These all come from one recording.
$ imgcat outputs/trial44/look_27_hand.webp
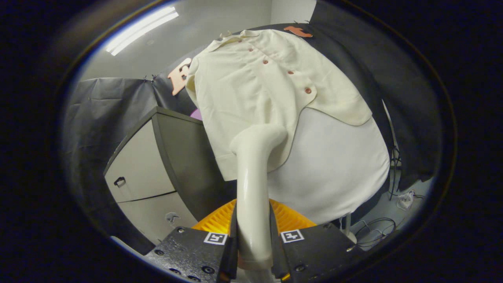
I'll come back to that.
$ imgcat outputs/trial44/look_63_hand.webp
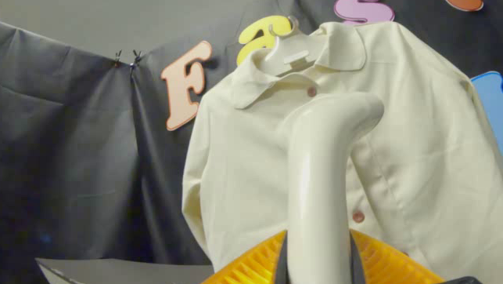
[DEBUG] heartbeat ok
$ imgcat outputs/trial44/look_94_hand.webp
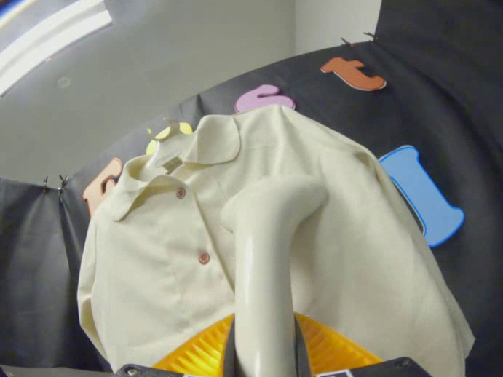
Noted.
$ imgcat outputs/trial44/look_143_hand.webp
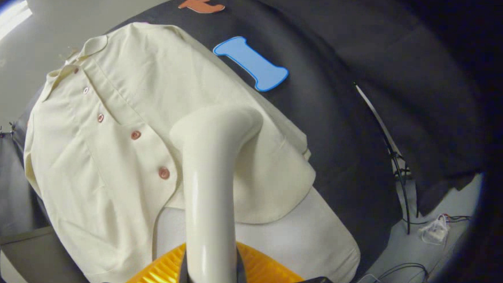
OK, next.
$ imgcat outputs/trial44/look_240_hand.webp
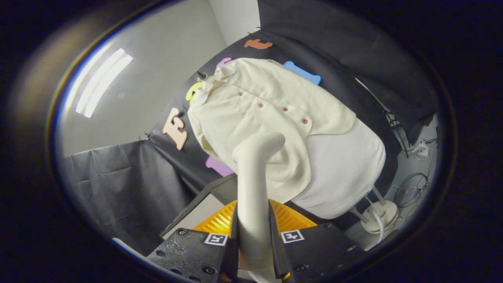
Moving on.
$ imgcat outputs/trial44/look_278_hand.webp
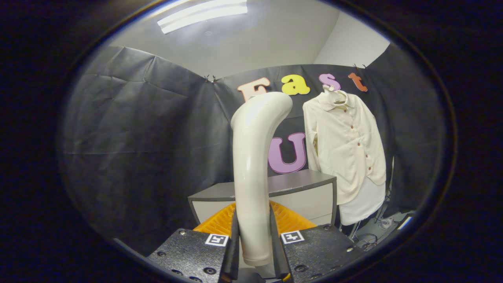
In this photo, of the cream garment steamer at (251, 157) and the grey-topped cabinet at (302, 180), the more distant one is the grey-topped cabinet.
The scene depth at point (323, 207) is 33.9 cm.
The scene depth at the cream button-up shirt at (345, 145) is 48.9 cm.
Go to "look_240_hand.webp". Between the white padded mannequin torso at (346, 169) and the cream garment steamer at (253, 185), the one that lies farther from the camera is the white padded mannequin torso.
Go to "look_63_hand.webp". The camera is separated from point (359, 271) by 8.9 cm.
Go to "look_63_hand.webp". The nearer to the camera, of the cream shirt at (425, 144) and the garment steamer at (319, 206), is the garment steamer.
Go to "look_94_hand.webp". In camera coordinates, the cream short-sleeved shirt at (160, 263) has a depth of 25.0 cm.
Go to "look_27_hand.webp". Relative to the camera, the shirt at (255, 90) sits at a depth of 27.4 cm.
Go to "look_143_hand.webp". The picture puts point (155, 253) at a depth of 16.2 cm.
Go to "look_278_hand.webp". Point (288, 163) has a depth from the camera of 85.6 cm.
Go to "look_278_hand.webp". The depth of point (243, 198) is 10.8 cm.
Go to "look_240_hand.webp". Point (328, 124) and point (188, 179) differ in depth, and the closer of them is point (328, 124).
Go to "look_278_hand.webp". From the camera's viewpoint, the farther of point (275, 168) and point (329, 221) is point (275, 168).
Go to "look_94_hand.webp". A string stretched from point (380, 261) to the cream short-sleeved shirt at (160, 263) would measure 23.4 cm.
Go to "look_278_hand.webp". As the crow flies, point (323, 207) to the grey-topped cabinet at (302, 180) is 13.5 cm.
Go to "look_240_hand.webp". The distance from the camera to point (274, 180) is 33.9 cm.
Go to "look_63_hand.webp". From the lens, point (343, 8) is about 73.4 cm away.
